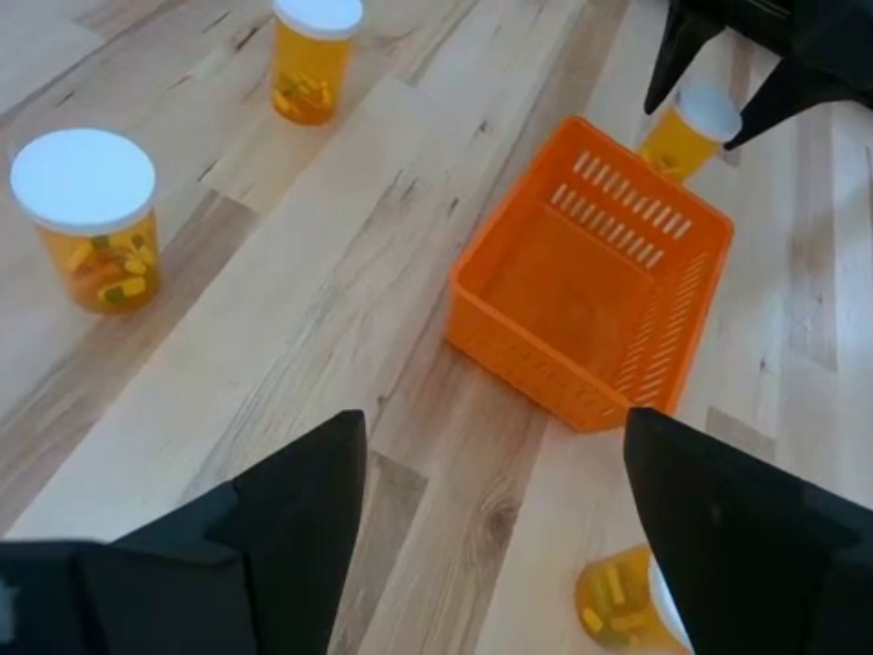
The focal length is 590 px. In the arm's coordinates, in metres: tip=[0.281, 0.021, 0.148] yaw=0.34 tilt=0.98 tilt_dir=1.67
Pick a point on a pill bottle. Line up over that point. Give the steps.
Pill bottle: at (82, 170)
Where the gripper would land: (343, 588)
Offset right in the image ≈ -0.118 m
Offset up in the image ≈ 0.118 m
Image right, in the arm's axes = (cos(yaw), sin(yaw)) = (cos(0.34), sin(0.34)) = (0.943, 0.333)
Image up, in the arm's axes = (-sin(yaw), cos(yaw)) = (-0.333, 0.943)
Move = offset right · image right + offset up · image up = -0.118 · (0.943, 0.333) + 0.118 · (-0.333, 0.943) = (-0.151, 0.072) m
Goal = tip + move = (0.281, 0.021) + (-0.151, 0.072) = (0.130, 0.093) m
Distance to move = √((-0.151)² + 0.072²) = 0.167 m
Already lined up (within 0.02 m)? 0.167 ≥ 0.02, so no
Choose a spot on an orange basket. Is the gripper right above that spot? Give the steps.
Orange basket: at (586, 270)
Where the gripper would land: (343, 588)
Offset right in the image ≈ 0.126 m
Offset up in the image ≈ 0.183 m
Image right, in the arm's axes = (cos(yaw), sin(yaw)) = (cos(0.34), sin(0.34)) = (0.943, 0.333)
Image up, in the arm's axes = (-sin(yaw), cos(yaw)) = (-0.333, 0.943)
Move = offset right · image right + offset up · image up = 0.126 · (0.943, 0.333) + 0.183 · (-0.333, 0.943) = (0.058, 0.215) m
Goal = tip + move = (0.281, 0.021) + (0.058, 0.215) = (0.339, 0.236) m
Distance to move = √(0.058² + 0.215²) = 0.223 m
Lined up (within 0.02 m)? 0.223 ≥ 0.02, so no
